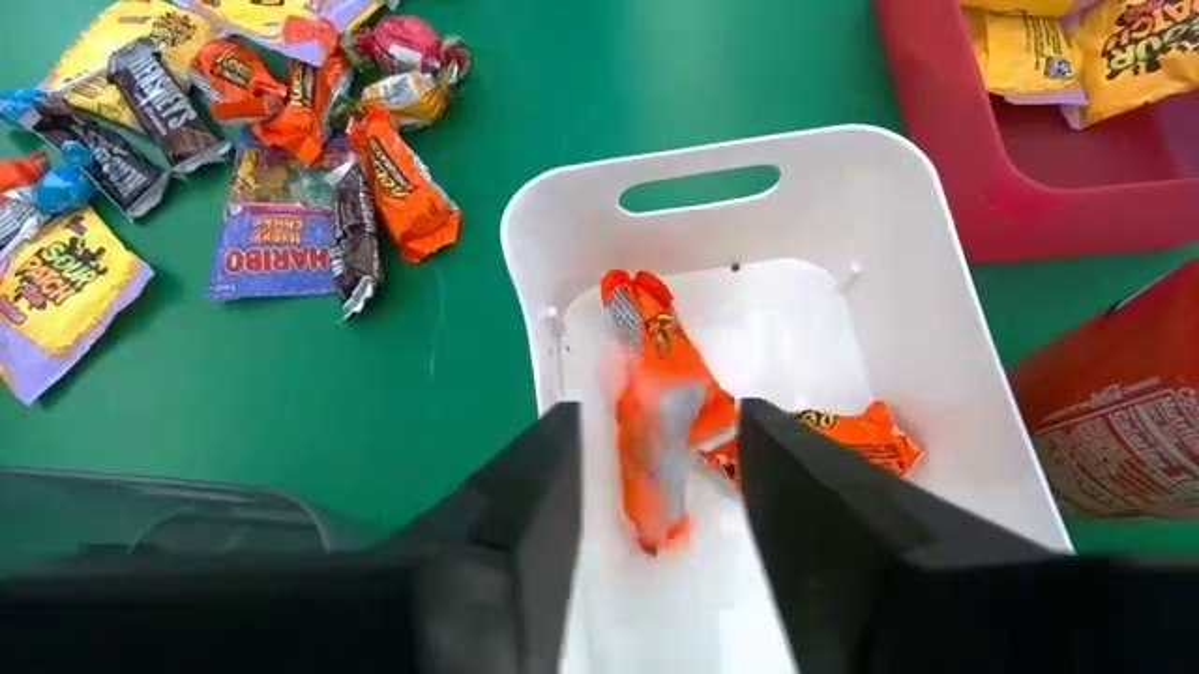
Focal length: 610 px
Query: The orange candy wrapper at (422, 216) width? (in inches) Return JSON.
Result: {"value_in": 1.1}
Query: The orange candy wrapper at (422, 216) — depth? (in inches) Return JSON.
Result: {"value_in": 10.6}
Query: Tell me how far it is between the orange candy wrapper at (422, 216) and the yellow packet at (180, 30). (in inches) Return JSON.
Result: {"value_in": 8.1}
